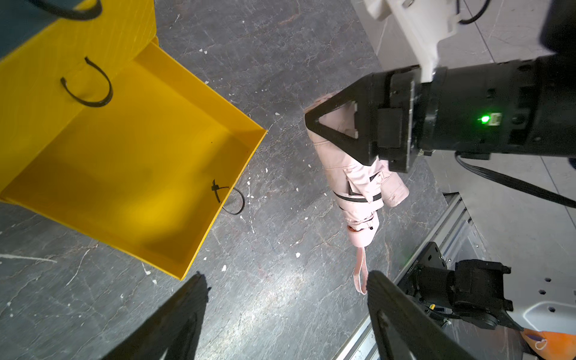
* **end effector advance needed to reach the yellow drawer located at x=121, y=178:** 145 mm.
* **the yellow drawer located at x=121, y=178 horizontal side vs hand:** Left.
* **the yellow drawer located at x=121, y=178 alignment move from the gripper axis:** Left 195 mm, then down 24 mm.
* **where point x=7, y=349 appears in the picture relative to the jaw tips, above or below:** Below.
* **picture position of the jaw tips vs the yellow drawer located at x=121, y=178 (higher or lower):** Lower.
